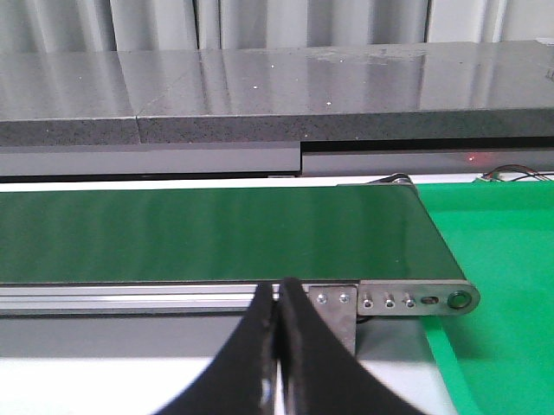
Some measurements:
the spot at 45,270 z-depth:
12.4 in
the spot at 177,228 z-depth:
14.3 in
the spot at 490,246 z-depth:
17.3 in
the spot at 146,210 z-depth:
15.4 in
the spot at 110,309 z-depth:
12.1 in
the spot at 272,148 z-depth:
23.6 in
